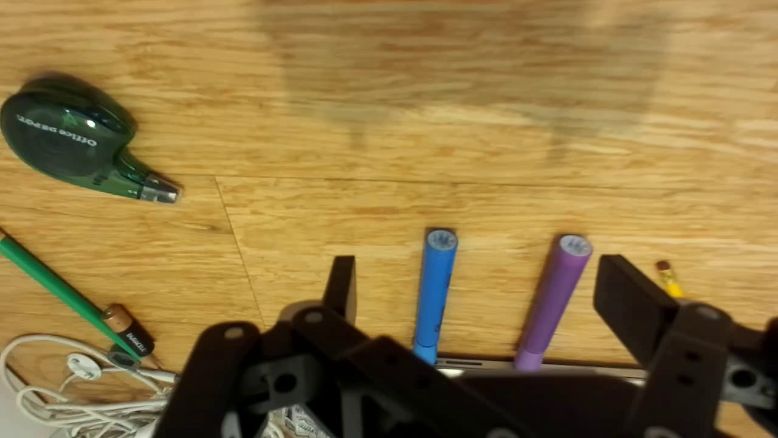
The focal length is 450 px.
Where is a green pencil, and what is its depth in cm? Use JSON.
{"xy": [54, 286], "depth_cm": 31.3}
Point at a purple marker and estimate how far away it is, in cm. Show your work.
Location: (554, 302)
Edges: (538, 297), (564, 310)
Size in pixels = sqrt((564 - 538)^2 + (310 - 297)^2) = 29 px
Actual size ≈ 1.6 cm
Depth = focal length * actual size / size in pixels = 450 * 1.6 / 29 = 24.8 cm
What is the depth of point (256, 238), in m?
0.272
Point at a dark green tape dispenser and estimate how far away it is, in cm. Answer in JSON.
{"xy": [64, 134], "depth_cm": 21.1}
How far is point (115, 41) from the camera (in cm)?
20.1
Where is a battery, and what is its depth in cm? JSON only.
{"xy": [128, 331], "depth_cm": 33.4}
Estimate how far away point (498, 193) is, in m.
0.232
